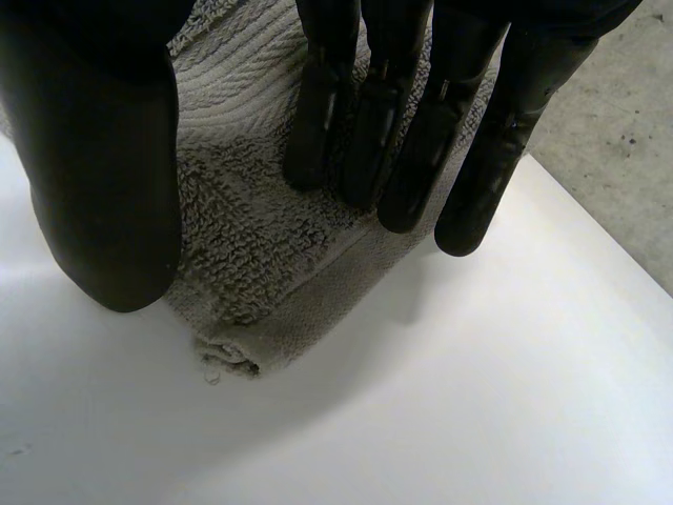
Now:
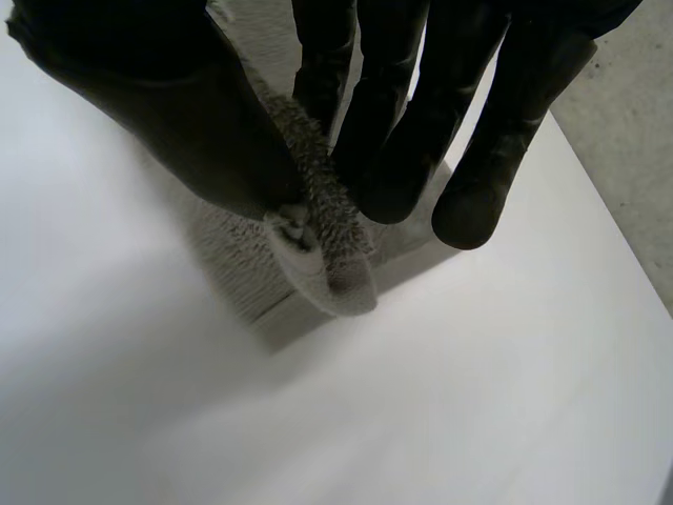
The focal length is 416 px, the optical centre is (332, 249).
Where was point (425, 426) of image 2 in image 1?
out of view
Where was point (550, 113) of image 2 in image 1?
[580, 206]
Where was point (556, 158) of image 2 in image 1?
[615, 264]
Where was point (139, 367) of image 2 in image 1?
out of view
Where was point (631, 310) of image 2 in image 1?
out of view
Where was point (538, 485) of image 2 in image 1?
out of view
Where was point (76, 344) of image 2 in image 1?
out of view
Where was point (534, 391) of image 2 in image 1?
out of view
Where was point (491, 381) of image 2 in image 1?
out of view
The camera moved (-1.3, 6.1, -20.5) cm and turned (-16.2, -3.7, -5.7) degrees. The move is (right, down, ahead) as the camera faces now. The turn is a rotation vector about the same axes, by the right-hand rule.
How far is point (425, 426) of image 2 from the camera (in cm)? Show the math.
In image 1: out of view, so can't triangulate
Estimated depth ≈ 27.7 cm
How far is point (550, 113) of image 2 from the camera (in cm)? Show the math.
In image 1: (580, 206)
Lens distortion: small
Corrected for the turn = (580, 206) rotated by (16.2, 3.7, 5.7) degrees = (646, 106)
Disparity in x = 646 - 550 = 96 px
Pixels from centre = 646 - 332 = 314 px
Depth = (focal length * move right - pixels from centre * move ahead) / disparity = (416 * (-1.3) - 314 * (-20.5)) / 96 = (-540.8 - (-6437)) / 96 = 5896.2 / 96 = 61.4 cm
